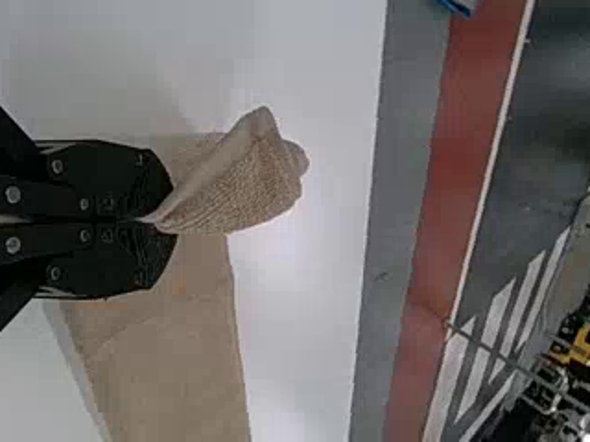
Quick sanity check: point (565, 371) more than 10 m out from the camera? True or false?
False.
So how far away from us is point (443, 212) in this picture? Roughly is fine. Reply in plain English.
The distance from the camera to point (443, 212) is 2.7 m.
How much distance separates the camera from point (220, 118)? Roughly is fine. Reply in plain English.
The range from the camera to point (220, 118) is 0.4 m.
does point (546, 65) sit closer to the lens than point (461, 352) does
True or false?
True.
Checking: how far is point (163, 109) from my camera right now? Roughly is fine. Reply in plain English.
Point (163, 109) appears at a camera distance of 0.4 m.
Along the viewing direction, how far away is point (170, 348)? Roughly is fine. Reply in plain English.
Seen from the camera, point (170, 348) lies at a depth of 0.4 m.
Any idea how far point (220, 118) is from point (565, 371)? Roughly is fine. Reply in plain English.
The distance separating point (220, 118) and point (565, 371) is roughly 9.6 m.
